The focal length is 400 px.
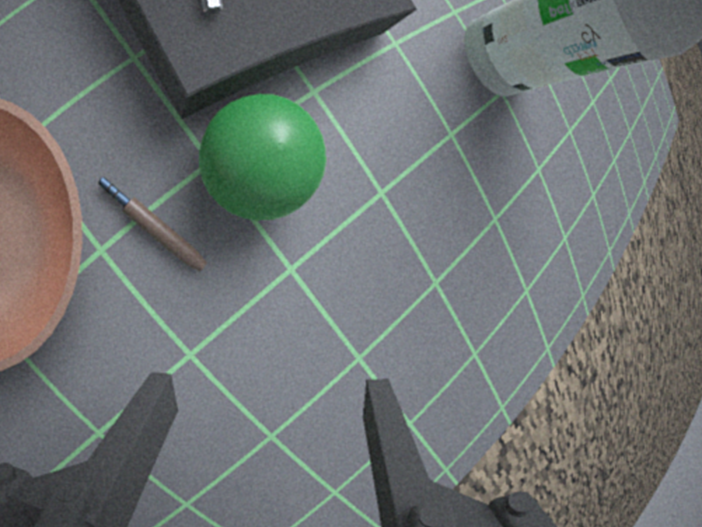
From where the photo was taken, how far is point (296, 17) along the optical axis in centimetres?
11.9

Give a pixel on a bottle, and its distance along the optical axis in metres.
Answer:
[611,16], 0.115 metres

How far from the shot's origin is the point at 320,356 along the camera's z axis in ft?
0.553

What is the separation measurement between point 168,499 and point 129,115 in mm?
163

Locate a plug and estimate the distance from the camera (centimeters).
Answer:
(156, 227), 12.7 centimeters

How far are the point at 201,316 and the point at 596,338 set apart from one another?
1686 millimetres

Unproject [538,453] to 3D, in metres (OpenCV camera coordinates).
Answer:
(0.751, 0.733, 1.323)

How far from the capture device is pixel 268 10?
0.375 ft

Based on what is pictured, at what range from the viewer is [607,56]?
13.4 centimetres

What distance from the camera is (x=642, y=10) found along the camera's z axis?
0.338 ft

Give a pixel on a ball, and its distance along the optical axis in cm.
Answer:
[262, 157], 10.7 cm

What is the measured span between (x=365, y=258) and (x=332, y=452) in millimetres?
94

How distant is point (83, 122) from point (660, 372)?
2.902 m

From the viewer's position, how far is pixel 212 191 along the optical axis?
118mm

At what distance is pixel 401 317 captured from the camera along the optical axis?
186 mm

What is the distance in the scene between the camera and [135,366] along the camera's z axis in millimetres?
133

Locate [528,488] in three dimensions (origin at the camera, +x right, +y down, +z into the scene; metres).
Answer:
(0.750, 0.907, 1.341)
